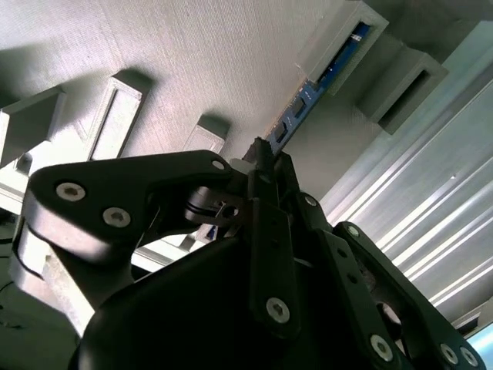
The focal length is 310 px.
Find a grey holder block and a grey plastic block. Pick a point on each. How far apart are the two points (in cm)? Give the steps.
Grey holder block: at (414, 73), depth ≈ 13.0 cm
Grey plastic block: at (127, 89), depth ≈ 14.9 cm
Offset across the image ≈ 13.1 cm
Depth offset = 14.9 - 13.0 = 1.9 cm
Straight-line distance = √(offset across the image² + depth offset²) = √(13.1² + 1.9²) = 13.2 cm
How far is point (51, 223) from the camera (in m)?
0.068
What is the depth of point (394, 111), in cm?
14.2
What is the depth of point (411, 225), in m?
0.211
